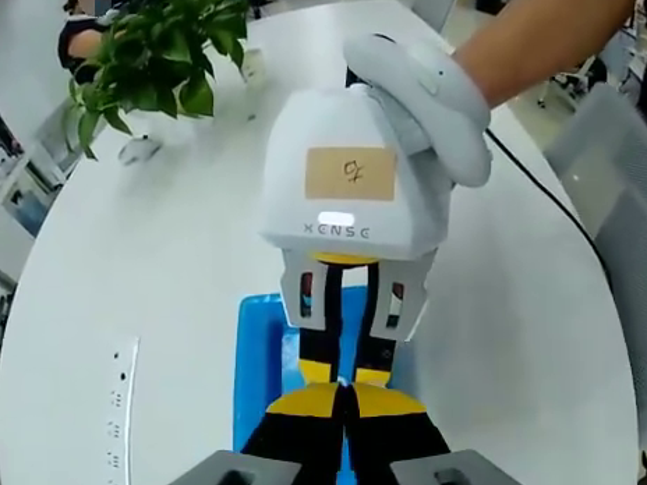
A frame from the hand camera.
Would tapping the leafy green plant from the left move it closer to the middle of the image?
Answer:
yes
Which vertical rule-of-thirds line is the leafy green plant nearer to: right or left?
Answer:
left
